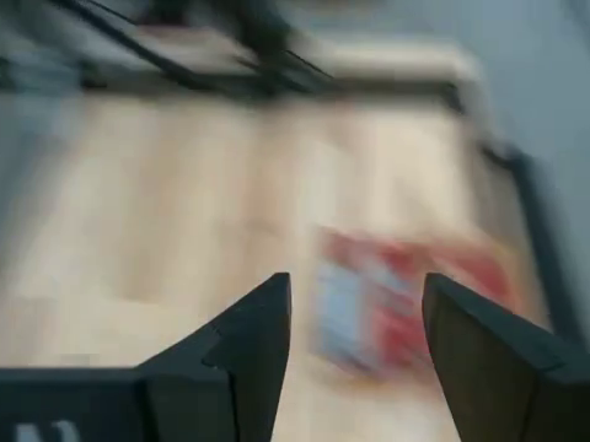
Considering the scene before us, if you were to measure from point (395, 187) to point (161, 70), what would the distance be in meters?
0.485

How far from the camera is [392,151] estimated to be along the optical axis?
0.674m

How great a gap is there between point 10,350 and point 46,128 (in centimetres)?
37.1

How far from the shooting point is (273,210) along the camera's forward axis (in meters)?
0.608

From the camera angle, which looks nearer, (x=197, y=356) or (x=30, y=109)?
(x=197, y=356)

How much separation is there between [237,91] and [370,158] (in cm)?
27.6

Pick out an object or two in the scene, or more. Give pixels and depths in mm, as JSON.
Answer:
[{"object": "bags", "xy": [396, 307], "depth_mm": 493}]

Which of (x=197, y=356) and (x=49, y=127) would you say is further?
(x=49, y=127)

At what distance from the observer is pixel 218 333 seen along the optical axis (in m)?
0.071

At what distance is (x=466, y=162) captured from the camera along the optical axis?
665mm

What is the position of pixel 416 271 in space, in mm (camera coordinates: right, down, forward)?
(161, 67, 516)

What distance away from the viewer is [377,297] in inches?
19.56

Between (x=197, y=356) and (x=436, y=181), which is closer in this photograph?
(x=197, y=356)

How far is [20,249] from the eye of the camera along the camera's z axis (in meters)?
0.567

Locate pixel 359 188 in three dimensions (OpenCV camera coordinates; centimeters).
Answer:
(10.5, -5.2, 63.4)

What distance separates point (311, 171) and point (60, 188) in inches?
15.17

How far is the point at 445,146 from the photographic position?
682 millimetres

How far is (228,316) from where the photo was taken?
0.257 feet
